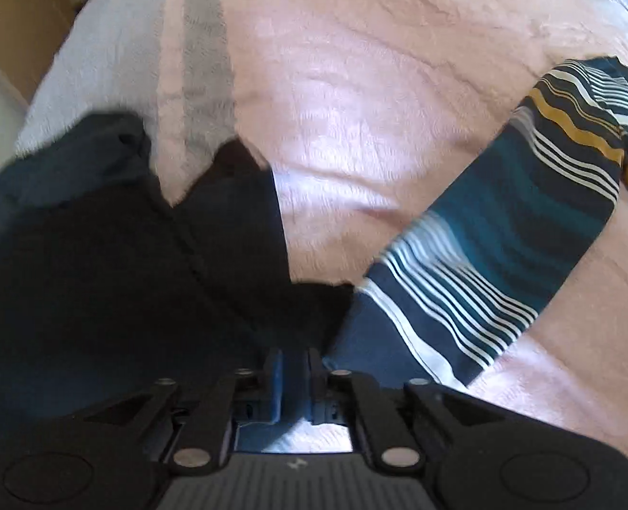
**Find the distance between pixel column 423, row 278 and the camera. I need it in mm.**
Roughly 267 millimetres from the viewpoint.

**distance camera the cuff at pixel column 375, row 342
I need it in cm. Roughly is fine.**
It's 25 centimetres away.

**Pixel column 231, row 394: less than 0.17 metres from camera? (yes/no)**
yes

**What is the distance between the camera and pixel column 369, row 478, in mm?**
55 millimetres, roughly.

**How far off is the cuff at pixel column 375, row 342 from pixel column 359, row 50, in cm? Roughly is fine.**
Best guess: 36 centimetres.

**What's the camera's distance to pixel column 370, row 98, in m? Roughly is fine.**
Somewhere near 0.37 metres.

